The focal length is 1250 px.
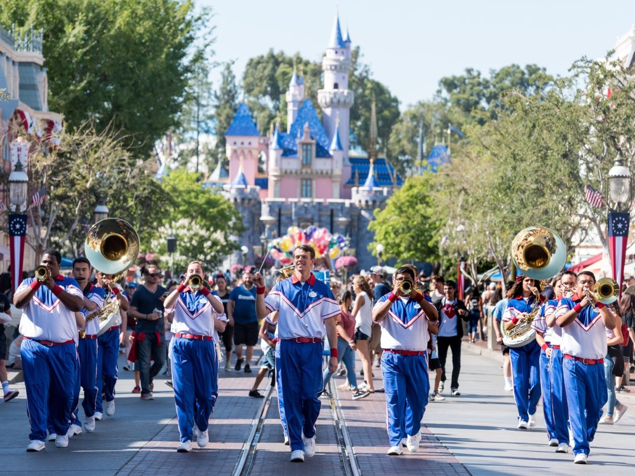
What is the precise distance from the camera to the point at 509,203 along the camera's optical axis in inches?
1236

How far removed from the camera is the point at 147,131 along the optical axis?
42.1 m

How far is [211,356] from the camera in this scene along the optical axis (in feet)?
37.5

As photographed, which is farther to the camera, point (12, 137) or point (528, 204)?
point (12, 137)

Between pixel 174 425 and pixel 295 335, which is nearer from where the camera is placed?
pixel 295 335

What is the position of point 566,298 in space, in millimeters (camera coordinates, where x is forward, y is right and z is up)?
(10945, 2180, -535)

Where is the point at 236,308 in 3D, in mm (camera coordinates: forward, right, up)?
(21063, -1365, -1189)

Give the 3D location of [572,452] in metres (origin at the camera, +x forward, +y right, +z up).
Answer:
(11.30, 2.31, -1.94)

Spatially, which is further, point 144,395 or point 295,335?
point 144,395

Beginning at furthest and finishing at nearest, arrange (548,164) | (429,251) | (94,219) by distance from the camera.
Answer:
(429,251), (94,219), (548,164)

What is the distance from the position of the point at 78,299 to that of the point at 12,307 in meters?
11.4

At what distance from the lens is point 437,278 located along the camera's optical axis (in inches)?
687

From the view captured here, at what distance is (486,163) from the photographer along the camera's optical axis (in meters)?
43.0

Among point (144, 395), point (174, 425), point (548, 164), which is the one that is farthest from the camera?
point (548, 164)

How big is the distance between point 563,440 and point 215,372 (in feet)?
10.7

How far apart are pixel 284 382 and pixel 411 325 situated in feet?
4.33

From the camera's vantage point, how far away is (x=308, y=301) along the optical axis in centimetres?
1063

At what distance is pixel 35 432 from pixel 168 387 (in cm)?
736

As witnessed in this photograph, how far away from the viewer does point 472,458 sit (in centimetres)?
1106

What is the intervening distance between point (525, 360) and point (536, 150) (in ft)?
52.8

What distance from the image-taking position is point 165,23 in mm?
42189

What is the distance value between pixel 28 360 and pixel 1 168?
2503cm

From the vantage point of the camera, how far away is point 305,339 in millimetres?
10602
